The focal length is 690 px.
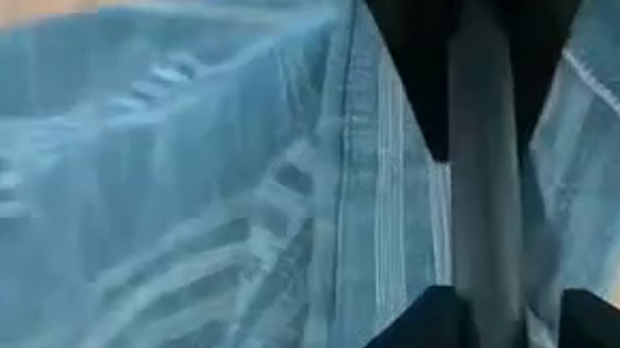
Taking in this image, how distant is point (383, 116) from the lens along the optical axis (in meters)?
0.365

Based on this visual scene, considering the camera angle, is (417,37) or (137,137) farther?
(137,137)

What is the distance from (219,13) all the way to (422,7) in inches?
12.23

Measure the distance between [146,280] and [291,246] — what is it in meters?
0.068

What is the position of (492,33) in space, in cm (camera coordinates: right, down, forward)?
(3.3, -2.5, 12.2)

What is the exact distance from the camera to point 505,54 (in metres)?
0.121

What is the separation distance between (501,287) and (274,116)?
0.943ft

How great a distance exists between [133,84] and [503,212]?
332 millimetres

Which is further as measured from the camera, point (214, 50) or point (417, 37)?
point (214, 50)

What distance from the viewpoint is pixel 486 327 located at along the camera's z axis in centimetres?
9.4

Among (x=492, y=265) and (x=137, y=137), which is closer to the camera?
(x=492, y=265)

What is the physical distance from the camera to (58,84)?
40.7cm

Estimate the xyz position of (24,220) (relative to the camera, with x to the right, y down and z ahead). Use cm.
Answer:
(-13.2, 2.3, 35.8)

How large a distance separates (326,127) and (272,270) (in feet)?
0.271

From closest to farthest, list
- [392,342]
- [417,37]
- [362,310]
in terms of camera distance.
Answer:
[392,342] → [417,37] → [362,310]

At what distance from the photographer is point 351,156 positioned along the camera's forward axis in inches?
13.97

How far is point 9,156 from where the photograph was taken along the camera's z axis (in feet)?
1.244

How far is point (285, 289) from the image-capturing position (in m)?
0.324

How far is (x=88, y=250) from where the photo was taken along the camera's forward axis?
349mm

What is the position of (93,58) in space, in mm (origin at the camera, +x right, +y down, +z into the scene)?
(-116, -63, 415)

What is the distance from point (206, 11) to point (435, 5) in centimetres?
31.5

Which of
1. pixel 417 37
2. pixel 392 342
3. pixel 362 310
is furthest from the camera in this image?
pixel 362 310

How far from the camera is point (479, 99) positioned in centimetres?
11.5
